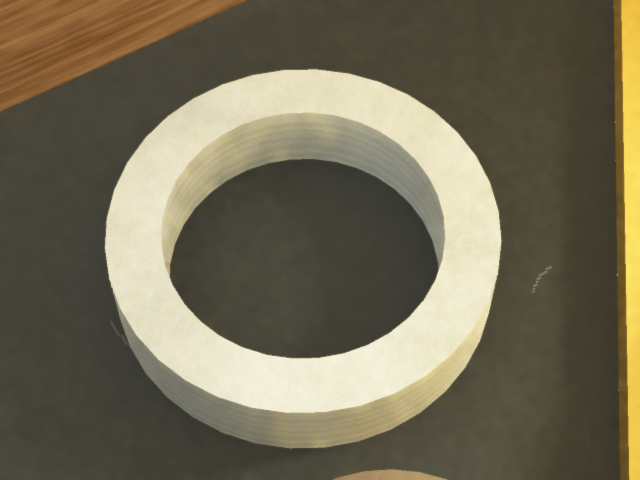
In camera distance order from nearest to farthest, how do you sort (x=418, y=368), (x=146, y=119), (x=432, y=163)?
(x=418, y=368), (x=432, y=163), (x=146, y=119)

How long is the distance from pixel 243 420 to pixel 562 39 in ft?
0.536

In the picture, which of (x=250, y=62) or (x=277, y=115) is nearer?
(x=277, y=115)

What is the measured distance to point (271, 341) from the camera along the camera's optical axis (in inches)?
15.66

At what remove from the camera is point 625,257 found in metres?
0.396

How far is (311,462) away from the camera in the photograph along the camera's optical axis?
1.248 feet

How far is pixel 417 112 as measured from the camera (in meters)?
0.406

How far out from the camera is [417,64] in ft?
1.457

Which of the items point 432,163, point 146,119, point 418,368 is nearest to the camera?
point 418,368

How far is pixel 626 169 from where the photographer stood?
41.0 cm

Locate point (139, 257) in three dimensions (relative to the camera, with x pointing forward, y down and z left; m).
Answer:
(0.383, 0.005, 0.048)

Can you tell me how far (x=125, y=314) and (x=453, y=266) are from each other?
8.7 cm

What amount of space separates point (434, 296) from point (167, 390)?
75mm

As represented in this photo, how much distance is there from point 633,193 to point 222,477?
139 mm

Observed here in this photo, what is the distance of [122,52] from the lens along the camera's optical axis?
35.88 inches

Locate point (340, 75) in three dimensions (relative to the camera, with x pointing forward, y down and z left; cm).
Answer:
(41.2, -4.7, -0.6)

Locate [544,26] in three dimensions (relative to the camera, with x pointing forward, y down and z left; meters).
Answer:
(0.451, -0.067, -0.070)

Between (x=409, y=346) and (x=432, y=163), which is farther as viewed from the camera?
(x=432, y=163)

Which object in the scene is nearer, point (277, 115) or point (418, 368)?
point (418, 368)

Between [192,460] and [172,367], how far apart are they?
0.095 feet

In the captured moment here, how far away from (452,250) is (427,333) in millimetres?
26

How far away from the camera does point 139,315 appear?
1.230ft

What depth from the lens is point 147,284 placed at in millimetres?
379
